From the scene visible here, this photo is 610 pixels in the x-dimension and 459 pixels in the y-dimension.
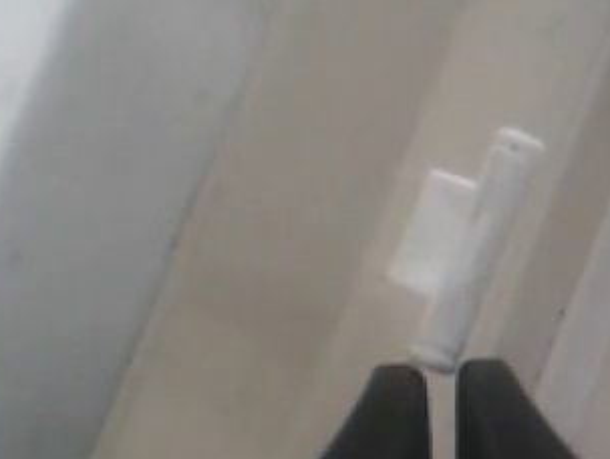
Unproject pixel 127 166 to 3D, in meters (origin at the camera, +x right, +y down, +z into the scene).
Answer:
(-0.014, -0.005, 0.081)

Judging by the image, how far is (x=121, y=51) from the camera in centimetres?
7.9

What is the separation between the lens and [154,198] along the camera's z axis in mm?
83

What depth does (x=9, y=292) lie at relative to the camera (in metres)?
0.079

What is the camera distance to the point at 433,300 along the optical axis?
10.8 cm

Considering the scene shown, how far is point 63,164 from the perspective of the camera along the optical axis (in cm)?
7.9

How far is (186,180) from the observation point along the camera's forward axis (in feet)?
0.274

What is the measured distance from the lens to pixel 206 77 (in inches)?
3.23

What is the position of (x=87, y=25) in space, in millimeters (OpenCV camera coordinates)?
(-16, -16, 78)

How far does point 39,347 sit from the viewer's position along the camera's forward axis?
3.18 inches

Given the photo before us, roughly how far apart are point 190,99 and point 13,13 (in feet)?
0.048

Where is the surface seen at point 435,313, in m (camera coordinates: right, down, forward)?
(0.014, 0.009, 0.107)

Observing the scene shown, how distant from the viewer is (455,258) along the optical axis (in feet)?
0.353

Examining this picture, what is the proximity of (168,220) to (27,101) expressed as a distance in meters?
0.014
